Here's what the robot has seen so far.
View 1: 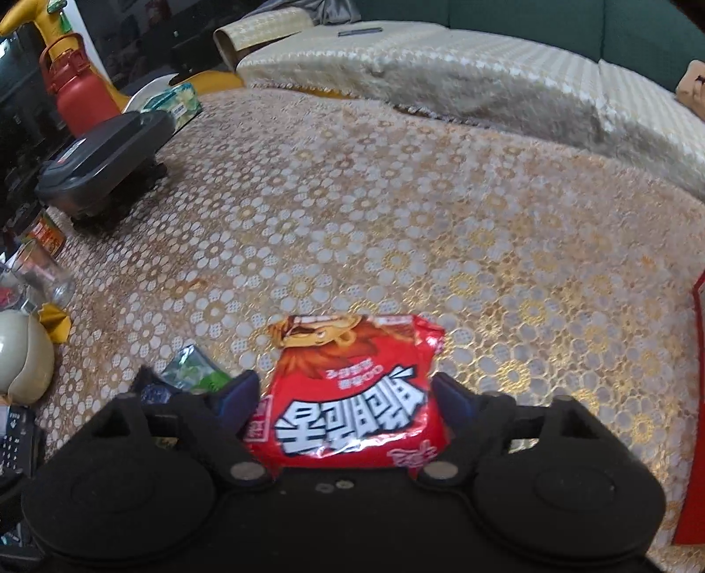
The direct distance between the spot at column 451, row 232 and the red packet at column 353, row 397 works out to 0.157 m.
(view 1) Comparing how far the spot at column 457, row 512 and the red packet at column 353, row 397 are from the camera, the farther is the red packet at column 353, row 397.
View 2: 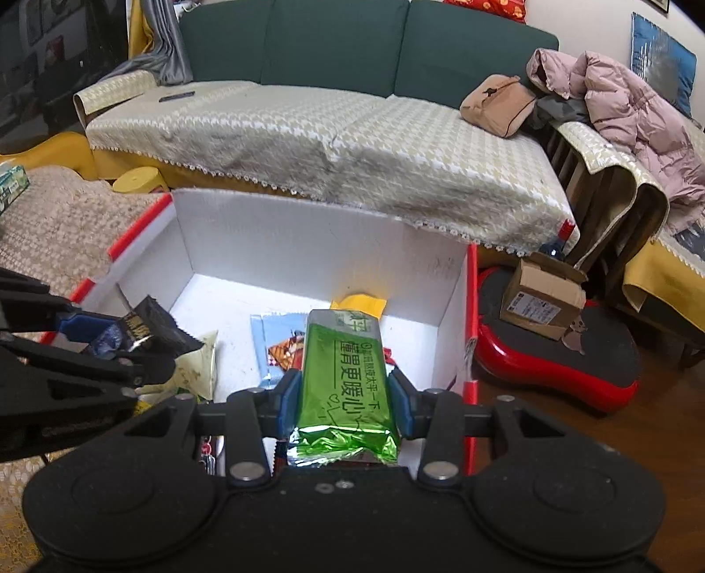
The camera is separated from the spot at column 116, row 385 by 0.103 m.
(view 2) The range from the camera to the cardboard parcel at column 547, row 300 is 0.697 m.
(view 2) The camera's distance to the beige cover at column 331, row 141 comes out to 0.807 m.
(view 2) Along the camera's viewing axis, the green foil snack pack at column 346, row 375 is 0.131 m out.
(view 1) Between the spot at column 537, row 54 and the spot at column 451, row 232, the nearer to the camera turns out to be the spot at column 451, row 232.
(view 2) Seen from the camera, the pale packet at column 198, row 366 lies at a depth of 0.240 m.
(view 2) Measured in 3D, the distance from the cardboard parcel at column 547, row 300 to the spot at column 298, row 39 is 1.438 m.
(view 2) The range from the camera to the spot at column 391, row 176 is 0.809 m.
